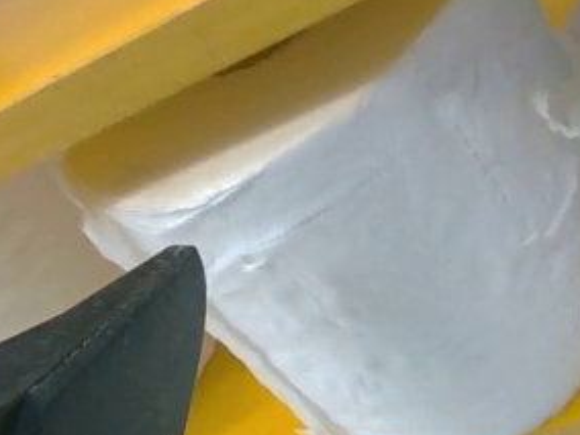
[request] Quick one: depth of the spot at <43, 235> in millimeters?
[reply] 253 mm
[request] Is the spot at <190, 256> nearer the camera than the spot at <529, 348> is?
[reply] yes
[request] Depth reading at the spot at <472, 5> in millimeters?
[reply] 159 mm
[request] What depth would a depth sensor at the camera report for the spot at <397, 133> in millimeters?
[reply] 156 mm
[request] Estimate the true distance between the spot at <43, 235> and the spot at <397, 133>. Report lengths in millimeters.
[reply] 130 mm
[request] Could you estimate how far the spot at <66, 139> is from the camera in millimeters?
[reply] 156 mm
[request] How much distance separates the camera from the spot at <417, 203> in millimeters?
[reply] 164 mm
[request] How much distance lies between the spot at <529, 348> and the spot at <417, 203>, point to point in millimeters?
[reply] 52 mm
